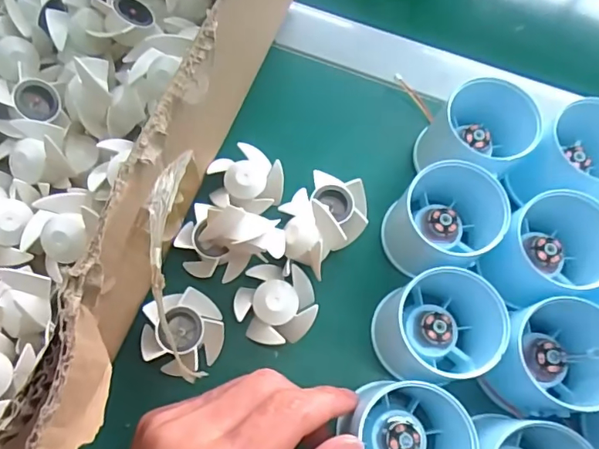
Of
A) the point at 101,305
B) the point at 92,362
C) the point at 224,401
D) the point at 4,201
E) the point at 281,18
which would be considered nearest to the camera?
the point at 92,362

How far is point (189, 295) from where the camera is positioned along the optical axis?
26.6cm

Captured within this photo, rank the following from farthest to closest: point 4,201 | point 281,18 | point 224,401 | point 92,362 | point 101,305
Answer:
point 281,18 → point 4,201 → point 224,401 → point 101,305 → point 92,362

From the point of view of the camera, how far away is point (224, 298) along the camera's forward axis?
0.284 metres

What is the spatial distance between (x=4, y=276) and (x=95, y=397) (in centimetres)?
10.5

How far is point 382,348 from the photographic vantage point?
28.0cm

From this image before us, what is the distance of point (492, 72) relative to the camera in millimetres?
347

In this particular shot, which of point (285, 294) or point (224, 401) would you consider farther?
point (285, 294)

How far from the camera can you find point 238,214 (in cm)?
25.2

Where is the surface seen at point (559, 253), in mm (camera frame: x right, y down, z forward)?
(135, 15, 274)

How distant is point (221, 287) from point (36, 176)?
11.7 cm

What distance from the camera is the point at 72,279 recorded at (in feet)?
0.535

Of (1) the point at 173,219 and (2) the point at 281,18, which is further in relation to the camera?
(2) the point at 281,18

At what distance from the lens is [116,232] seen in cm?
18.2

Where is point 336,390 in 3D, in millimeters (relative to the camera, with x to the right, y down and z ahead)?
(17, 77, 235)

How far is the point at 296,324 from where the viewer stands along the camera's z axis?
0.272 metres

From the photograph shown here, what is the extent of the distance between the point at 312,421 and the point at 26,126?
209mm

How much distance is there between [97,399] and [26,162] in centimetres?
14.5

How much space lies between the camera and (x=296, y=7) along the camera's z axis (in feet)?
1.164

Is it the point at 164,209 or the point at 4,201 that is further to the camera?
the point at 4,201

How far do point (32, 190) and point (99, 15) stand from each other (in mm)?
107

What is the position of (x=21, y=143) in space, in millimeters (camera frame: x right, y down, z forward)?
(-149, -44, 260)

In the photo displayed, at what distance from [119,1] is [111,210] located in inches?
6.41
